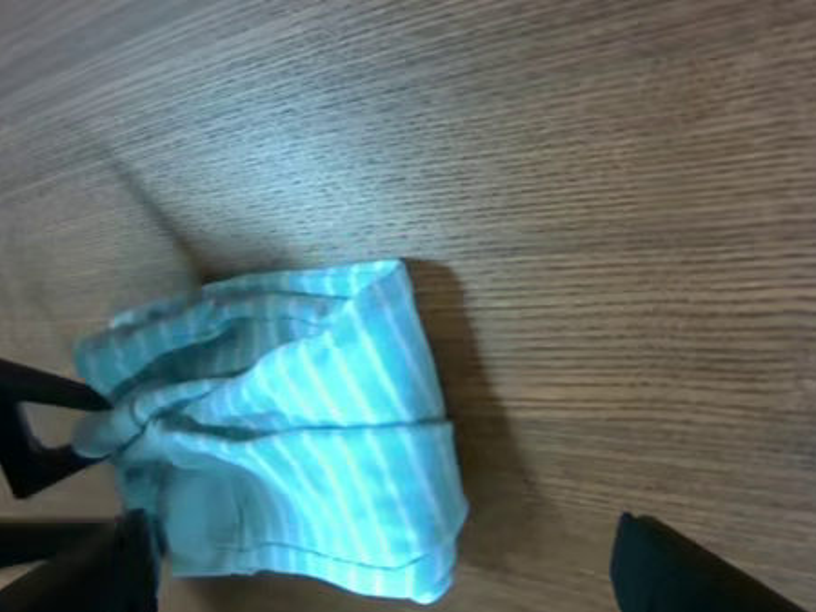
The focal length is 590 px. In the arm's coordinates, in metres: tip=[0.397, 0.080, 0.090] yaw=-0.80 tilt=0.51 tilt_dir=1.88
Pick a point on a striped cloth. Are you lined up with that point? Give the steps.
Striped cloth: at (273, 436)
Where the gripper would land: (546, 377)
Gap right in the image ≈ -0.089 m
Gap up in the image ≈ -0.028 m
Image right, in the arm's axes = (cos(yaw), sin(yaw)) = (cos(-0.80), sin(-0.80)) = (0.697, -0.717)
Image up, in the arm's axes = (-sin(yaw), cos(yaw)) = (0.717, 0.697)
Move = gap right × image right + gap up × image up = -0.089 × (0.697, -0.717) + (-0.028) × (0.717, 0.697) = (-0.082, 0.044) m
Goal = tip + move = (0.397, 0.080) + (-0.082, 0.044) = (0.315, 0.124) m
Distance to move = √((-0.082)² + 0.044²) = 0.093 m
Lined up (within 0.02 m)? 0.093 ≥ 0.02, so no
